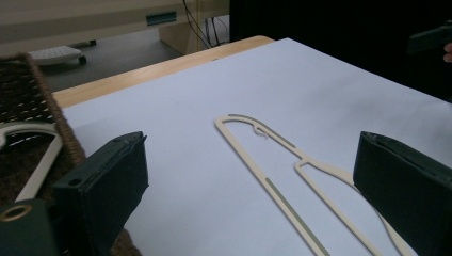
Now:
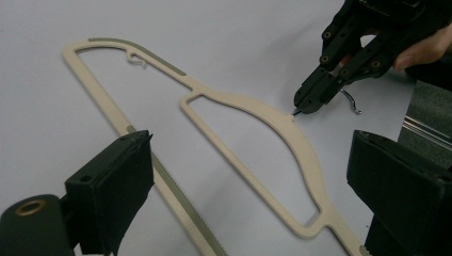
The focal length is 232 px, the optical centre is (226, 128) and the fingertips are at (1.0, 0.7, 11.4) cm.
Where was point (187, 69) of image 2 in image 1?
[295, 143]
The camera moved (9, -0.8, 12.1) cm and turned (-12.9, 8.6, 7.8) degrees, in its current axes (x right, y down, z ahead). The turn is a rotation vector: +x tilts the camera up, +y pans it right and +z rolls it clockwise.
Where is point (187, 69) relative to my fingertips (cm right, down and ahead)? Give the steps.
Same point in image 1: (295, 143)
Lens distortion: small
Corrected for the turn = (295, 143) rotated by (12.9, -8.6, -7.8) degrees = (257, 84)
Shift in x = 257 − 187 = 70 px
Pixels from centre = 257 − 226 = 31 px
Depth = (focal length × move right − pixels from centre × move ahead) / shift = (232 × 9 − 31 × 12.1) / 70 = (2088 − 375.1) / 70 = 1712.9 / 70 = 24.5 cm
Right of the camera = (x − centre x) × depth / focal length = (187 − 226) × 24.5 / 232 = -4.1 cm
Down from the camera = (y − centre y) × depth / focal length = (69 − 128) × 24.5 / 232 = -6.2 cm
From the fingertips = (right, down, depth) − fingertips = (-4.1, -6.2, 24.5) − (1.0, 0.7, 11.4) = (-5.1, -6.9, 13.1) cm
Is that point where the fingertips would close? no
